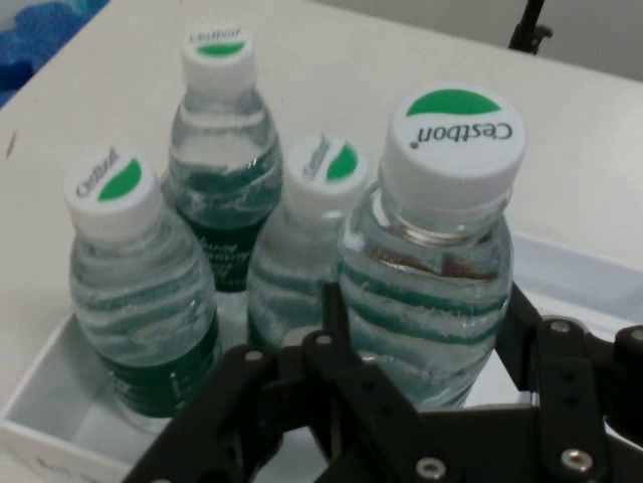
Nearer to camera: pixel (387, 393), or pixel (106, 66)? pixel (387, 393)
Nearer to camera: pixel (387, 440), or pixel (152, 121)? pixel (387, 440)
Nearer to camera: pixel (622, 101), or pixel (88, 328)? pixel (88, 328)
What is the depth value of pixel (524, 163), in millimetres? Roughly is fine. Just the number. 503
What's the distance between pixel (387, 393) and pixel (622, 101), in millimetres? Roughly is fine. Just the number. 539
